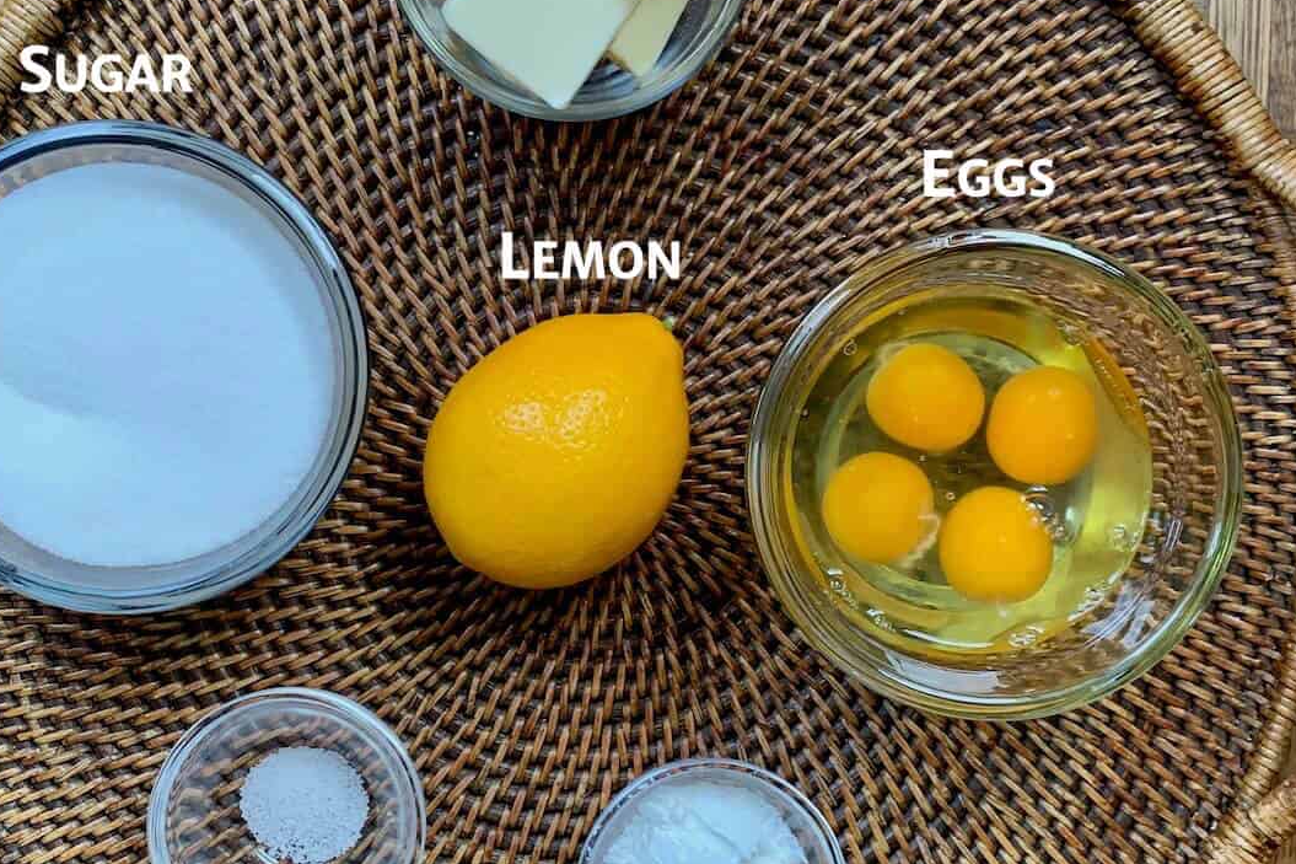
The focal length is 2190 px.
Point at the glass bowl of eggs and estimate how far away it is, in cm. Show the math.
Location: (996, 476)
Endpoints: (748, 488), (1240, 462)
Span in the image = √((1240 - 748)² + (488 - 462)²) = 493 px
True span ≈ 13.3 cm
Depth = focal length × true span / span in the image = 2190 × 13.3 / 493 = 59.1 cm
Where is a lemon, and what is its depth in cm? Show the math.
Location: (558, 449)
Endpoints: (461, 561), (665, 328)
Span in the image = √((665 - 461)² + (561 - 328)²) = 310 px
True span ≈ 8.1 cm
Depth = focal length × true span / span in the image = 2190 × 8.1 / 310 = 57.2 cm
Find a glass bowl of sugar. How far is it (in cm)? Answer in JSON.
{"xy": [119, 365], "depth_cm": 58.8}
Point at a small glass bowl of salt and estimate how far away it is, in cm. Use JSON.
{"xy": [286, 827], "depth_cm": 63.2}
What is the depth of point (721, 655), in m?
0.632
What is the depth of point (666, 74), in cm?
60.7
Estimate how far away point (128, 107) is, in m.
0.620
